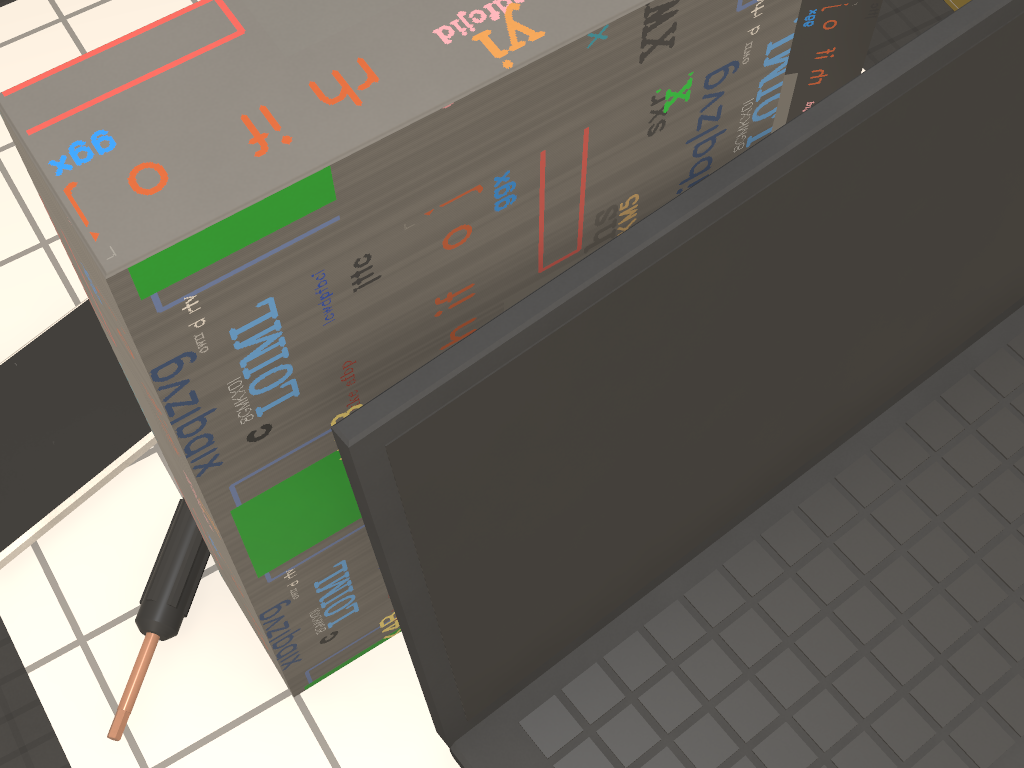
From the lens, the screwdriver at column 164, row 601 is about 524mm away.
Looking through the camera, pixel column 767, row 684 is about 512mm away.
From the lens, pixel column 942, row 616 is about 524mm away.
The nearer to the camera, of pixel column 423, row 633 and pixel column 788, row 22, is pixel column 788, row 22.
